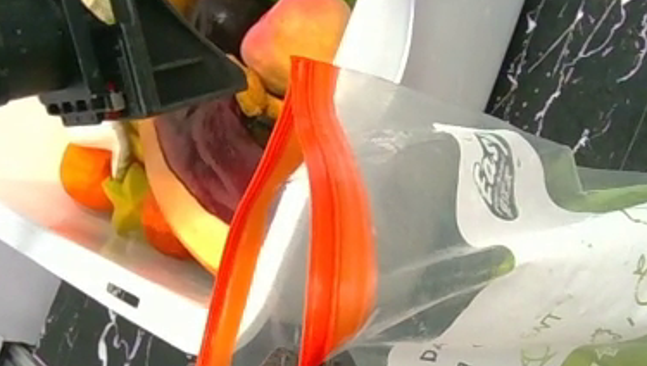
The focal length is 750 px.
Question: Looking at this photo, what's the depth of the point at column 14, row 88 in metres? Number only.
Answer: 0.395

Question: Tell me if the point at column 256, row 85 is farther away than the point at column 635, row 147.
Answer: Yes.

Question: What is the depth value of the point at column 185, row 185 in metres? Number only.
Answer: 0.491

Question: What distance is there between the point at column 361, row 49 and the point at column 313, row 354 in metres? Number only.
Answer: 0.251

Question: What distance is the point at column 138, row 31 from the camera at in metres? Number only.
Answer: 0.404

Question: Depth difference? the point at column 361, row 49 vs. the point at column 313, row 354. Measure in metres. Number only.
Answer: 0.234

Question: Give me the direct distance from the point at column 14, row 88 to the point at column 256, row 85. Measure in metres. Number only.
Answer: 0.164

